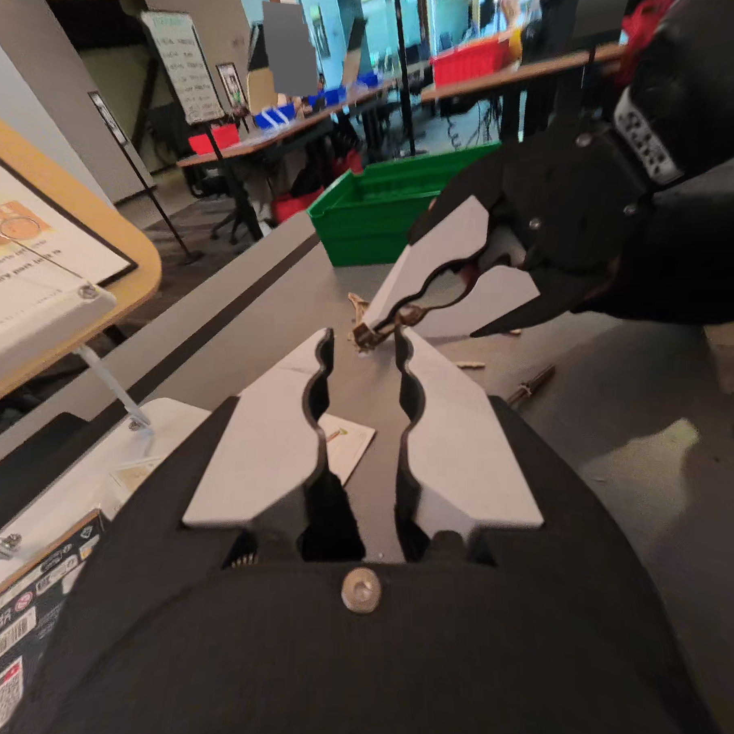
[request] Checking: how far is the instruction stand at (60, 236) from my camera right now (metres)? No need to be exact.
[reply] ~0.25 m
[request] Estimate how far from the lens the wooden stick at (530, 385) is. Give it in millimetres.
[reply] ~290 mm
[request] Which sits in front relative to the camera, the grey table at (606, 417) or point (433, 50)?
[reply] the grey table at (606, 417)
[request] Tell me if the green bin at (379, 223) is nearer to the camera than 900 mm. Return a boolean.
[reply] true
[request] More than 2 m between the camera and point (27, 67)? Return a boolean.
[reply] true
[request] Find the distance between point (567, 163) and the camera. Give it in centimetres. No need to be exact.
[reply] ~16 cm
